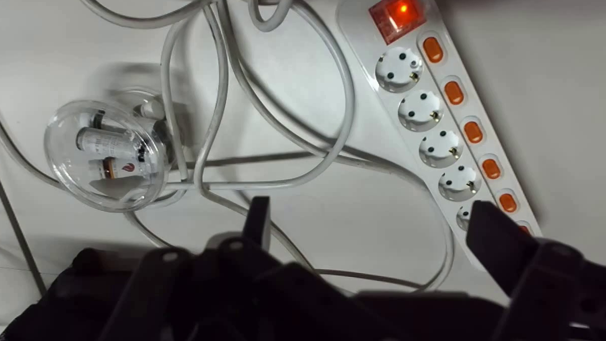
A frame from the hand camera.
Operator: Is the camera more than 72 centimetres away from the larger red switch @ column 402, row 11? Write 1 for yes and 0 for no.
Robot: 0
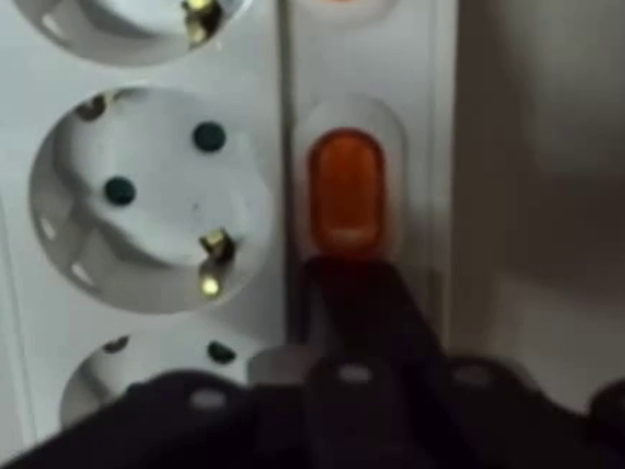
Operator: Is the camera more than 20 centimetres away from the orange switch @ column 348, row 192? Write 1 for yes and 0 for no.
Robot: 0
